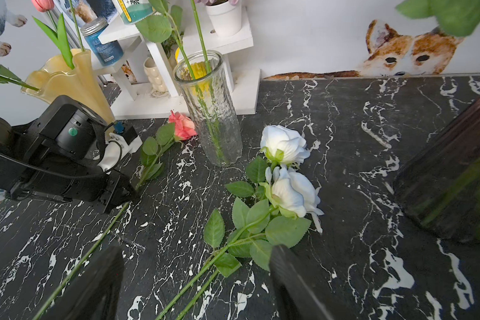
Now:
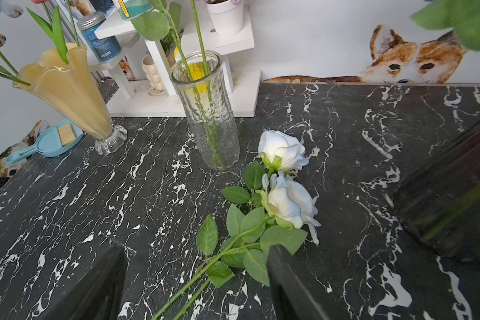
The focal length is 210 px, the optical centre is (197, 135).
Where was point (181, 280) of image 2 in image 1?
[190, 273]
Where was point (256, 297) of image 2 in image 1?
[263, 286]
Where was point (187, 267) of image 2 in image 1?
[195, 260]
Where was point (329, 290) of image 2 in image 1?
[334, 275]
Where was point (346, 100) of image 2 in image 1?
[345, 94]
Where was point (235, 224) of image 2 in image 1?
[240, 217]
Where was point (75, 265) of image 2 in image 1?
[86, 263]
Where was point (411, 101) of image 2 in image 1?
[408, 92]
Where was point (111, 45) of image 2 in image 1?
[114, 49]
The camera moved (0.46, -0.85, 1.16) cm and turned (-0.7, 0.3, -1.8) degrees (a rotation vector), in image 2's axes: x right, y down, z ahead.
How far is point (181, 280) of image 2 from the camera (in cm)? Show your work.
In image 1: (190, 273)
Lens distortion: small, but non-square pixels can throw off triangulation
Estimated depth ~ 31.0 cm
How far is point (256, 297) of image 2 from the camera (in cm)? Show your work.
In image 1: (263, 286)
Lens distortion: small, but non-square pixels can throw off triangulation
Estimated depth ~ 27.2 cm
